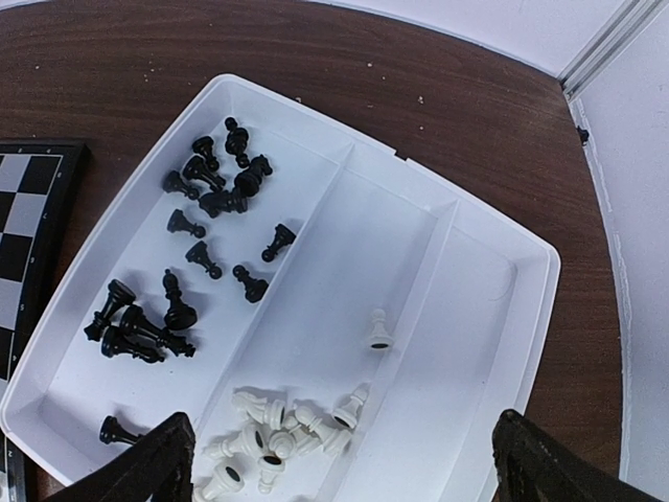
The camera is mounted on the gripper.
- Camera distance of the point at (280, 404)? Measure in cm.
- 18.2 cm.
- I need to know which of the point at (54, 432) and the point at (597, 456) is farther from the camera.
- The point at (597, 456).
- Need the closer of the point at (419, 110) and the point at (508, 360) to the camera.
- The point at (508, 360).
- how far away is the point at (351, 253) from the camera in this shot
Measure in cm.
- 23.2 cm.
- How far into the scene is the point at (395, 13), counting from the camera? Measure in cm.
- 36.2 cm.
